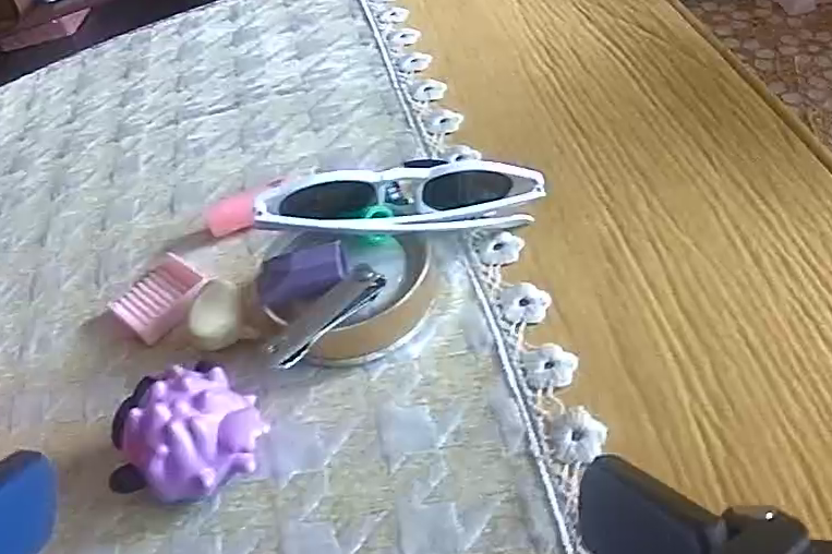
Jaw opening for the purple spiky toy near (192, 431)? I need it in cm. 5.2 centimetres, roughly.
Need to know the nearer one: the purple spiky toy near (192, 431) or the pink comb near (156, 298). Pretty sure it's the purple spiky toy.
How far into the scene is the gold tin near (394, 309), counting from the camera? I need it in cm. Roughly 31.9 centimetres.
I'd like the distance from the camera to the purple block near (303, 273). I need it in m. About 0.326 metres.
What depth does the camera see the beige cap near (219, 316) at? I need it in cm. 34.5 centimetres.
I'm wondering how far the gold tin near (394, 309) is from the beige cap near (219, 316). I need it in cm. roughly 7.6 centimetres
